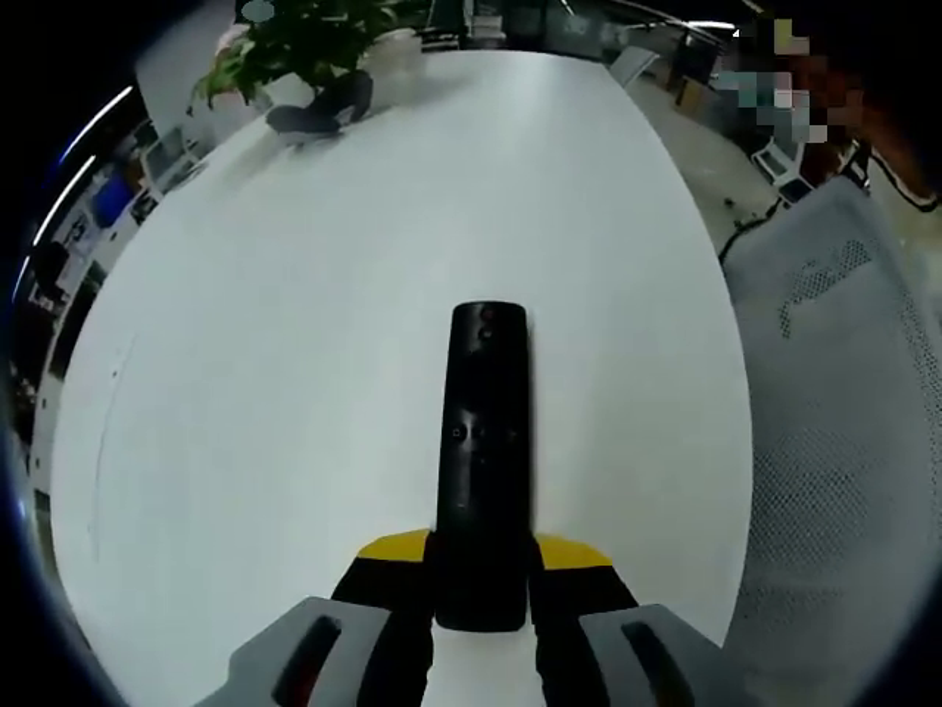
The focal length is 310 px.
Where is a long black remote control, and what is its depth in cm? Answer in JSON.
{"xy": [482, 541], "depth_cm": 10.5}
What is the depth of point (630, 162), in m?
0.25
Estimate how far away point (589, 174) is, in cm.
23.6
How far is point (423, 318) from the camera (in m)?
0.17
